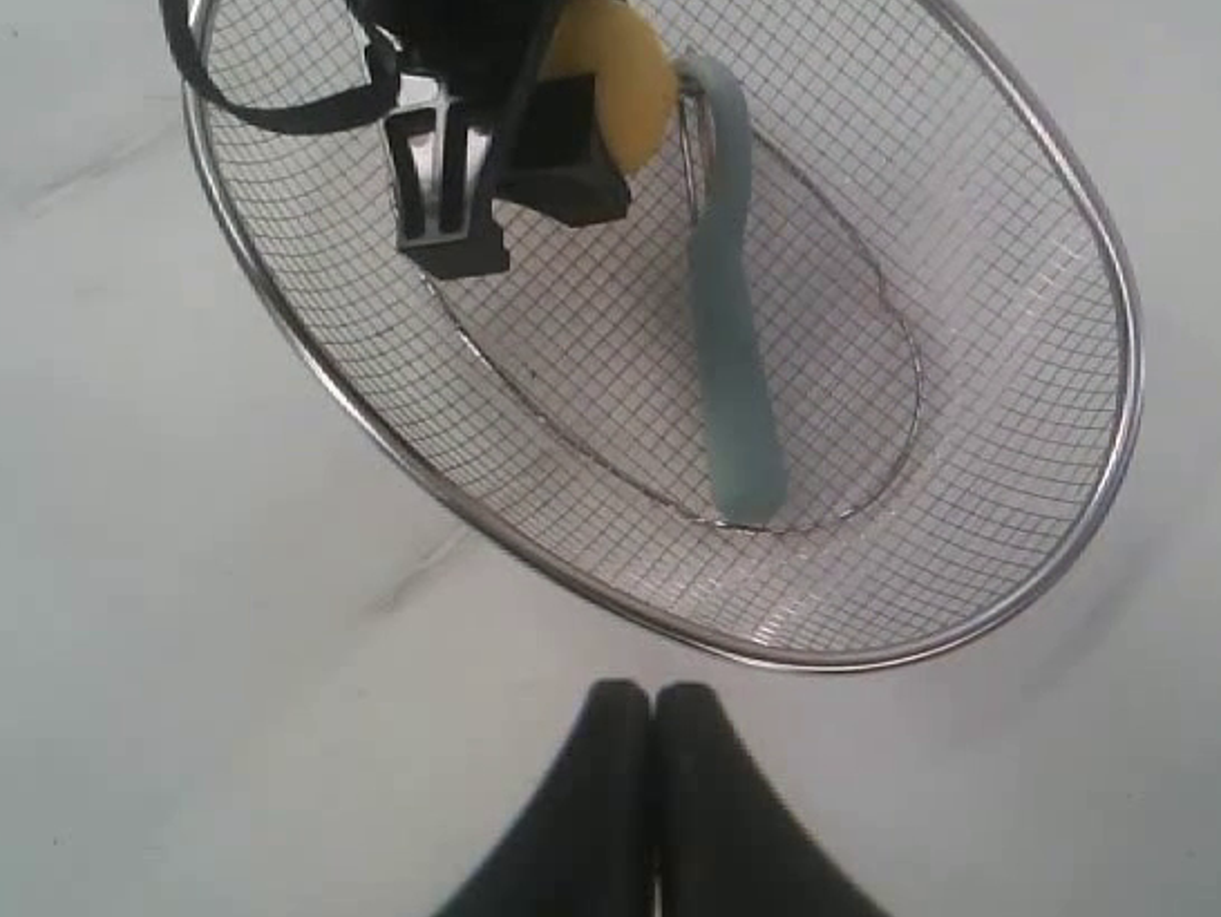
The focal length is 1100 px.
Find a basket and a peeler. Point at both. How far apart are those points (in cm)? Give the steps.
Basket: at (1045, 211), depth: about 34.1 cm
Peeler: at (730, 323), depth: about 36.6 cm
Difference across the image: about 9.9 cm
Depth difference = 36.6 - 34.1 = 2.5 cm
Straight-line distance = sqrt(difference across the image^2 + depth difference^2) = sqrt(9.9^2 + 2.5^2) = 10.2 cm
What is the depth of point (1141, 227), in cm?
39.5
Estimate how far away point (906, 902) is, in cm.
35.0
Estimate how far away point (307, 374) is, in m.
0.366
